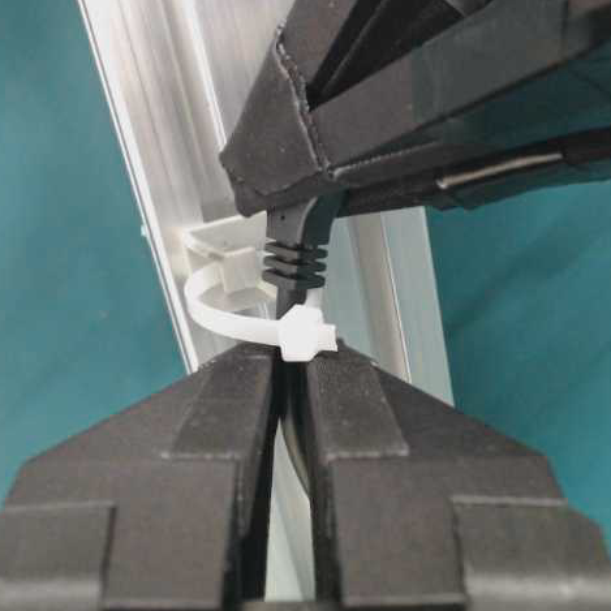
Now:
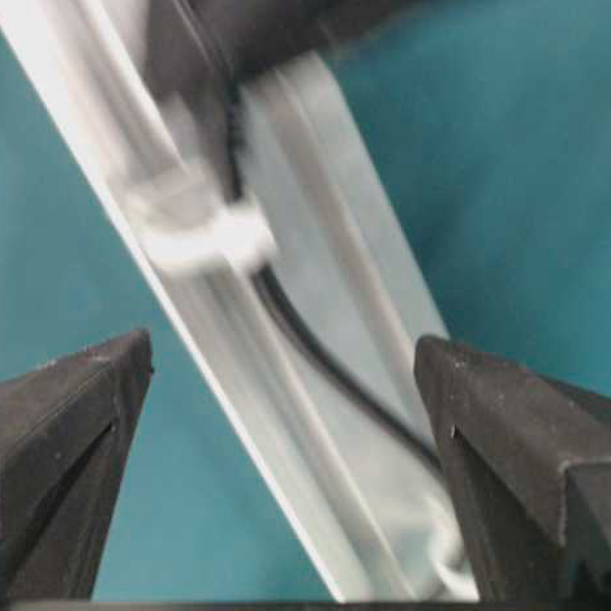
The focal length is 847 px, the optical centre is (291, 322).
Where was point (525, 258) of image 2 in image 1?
[559, 376]
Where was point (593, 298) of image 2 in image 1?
[610, 429]
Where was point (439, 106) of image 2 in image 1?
[525, 206]
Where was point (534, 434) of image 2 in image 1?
on the gripper
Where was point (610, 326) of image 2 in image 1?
out of view
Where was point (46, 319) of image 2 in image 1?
[61, 328]
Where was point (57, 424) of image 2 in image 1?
on the gripper
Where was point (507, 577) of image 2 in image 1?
on the gripper
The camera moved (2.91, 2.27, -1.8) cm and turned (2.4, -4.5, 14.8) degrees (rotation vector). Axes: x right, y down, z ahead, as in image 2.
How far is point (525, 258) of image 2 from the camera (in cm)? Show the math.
In image 1: (559, 376)
Lens distortion: small
With the camera's turn undone = (559, 376) rotated by (-2.4, 4.5, -14.8) degrees = (644, 332)
Shift in x = 644 − 525 = 119 px
Pixels from centre = 644 − 291 = 353 px
Depth = (focal length × move right − pixels from centre × move ahead) / shift = (847 × 2.91 − 353 × (-1.8)) / 119 = (2464.77 − (-635.4)) / 119 = 3100.17 / 119 = 26.1 cm
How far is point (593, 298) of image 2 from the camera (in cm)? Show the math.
In image 1: (610, 429)
Lens distortion: small
With the camera's turn undone = (610, 429) rotated by (-2.4, 4.5, -14.8) degrees = (712, 372)
Shift in x = 712 − 593 = 119 px
Pixels from centre = 712 − 291 = 421 px
Depth = (focal length × move right − pixels from centre × move ahead) / shift = (847 × 2.91 − 421 × (-1.8)) / 119 = (2464.77 − (-757.8)) / 119 = 3222.57 / 119 = 27.1 cm
